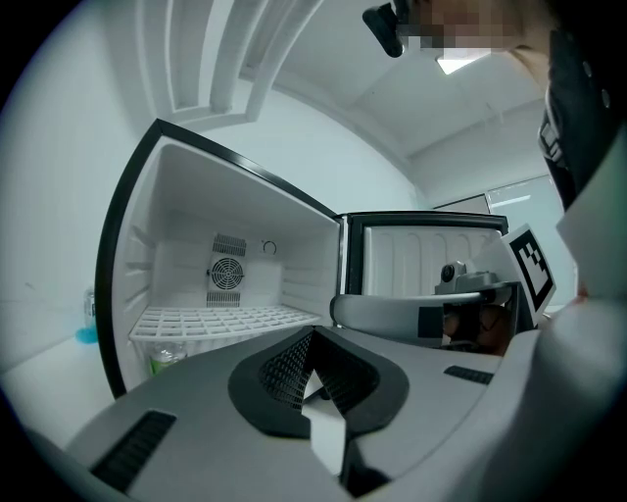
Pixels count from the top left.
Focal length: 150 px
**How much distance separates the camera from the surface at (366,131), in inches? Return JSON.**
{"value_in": 57.0}

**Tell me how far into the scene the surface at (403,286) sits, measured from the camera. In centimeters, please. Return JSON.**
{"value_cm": 28.3}

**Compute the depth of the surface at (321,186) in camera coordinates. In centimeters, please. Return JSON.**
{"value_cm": 90.7}

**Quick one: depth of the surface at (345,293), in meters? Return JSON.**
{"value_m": 0.320}

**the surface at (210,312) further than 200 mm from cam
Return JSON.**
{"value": true}

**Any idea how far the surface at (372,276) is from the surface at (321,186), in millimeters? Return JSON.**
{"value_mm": 770}

